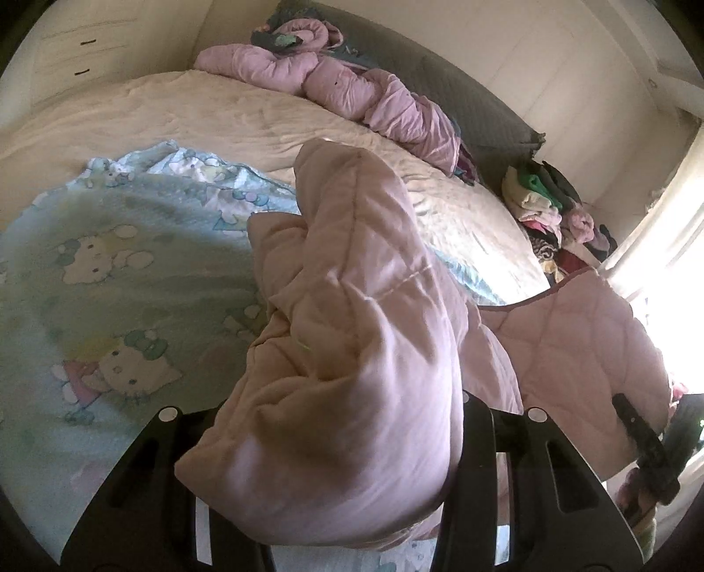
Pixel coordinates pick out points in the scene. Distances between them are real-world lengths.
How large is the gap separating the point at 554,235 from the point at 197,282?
185.3 cm

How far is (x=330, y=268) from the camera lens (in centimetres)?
7.5

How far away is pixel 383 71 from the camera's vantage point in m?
0.99

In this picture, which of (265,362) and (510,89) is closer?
(265,362)

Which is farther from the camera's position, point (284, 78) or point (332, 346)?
point (284, 78)

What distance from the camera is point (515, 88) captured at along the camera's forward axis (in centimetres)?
139.3

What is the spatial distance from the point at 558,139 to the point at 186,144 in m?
2.54

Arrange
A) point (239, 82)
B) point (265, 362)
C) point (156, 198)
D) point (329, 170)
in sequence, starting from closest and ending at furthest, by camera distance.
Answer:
point (265, 362) → point (329, 170) → point (156, 198) → point (239, 82)

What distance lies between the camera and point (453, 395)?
6.7 cm

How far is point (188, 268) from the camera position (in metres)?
0.26

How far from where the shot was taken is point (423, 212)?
684mm

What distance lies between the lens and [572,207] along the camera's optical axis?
1316 millimetres

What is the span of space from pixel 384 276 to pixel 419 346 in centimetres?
2.2

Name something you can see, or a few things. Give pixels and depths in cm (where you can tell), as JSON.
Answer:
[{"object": "cartoon blanket", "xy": [110, 308]}, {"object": "pink quilted coat", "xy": [352, 352], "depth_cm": 6.0}]

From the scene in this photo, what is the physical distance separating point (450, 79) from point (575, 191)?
1181mm

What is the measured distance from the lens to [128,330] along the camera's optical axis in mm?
186

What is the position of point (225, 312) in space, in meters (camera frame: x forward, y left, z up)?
(0.253, 0.128, -0.031)

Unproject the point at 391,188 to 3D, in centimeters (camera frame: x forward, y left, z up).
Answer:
(9.6, -1.5, 3.5)
